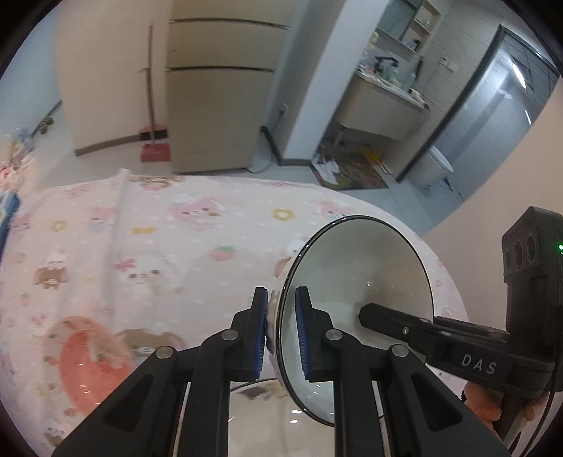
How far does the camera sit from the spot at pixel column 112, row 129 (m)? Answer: About 1.067m from the camera.
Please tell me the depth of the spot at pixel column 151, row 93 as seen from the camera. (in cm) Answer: Close to 85.5cm.
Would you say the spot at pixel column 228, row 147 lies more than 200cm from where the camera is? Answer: no
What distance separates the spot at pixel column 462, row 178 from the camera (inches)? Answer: About 95.0in from the camera.
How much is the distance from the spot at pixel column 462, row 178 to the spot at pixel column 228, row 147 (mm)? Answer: I get 3425mm.
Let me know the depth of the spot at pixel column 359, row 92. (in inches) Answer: Roughly 43.3in.
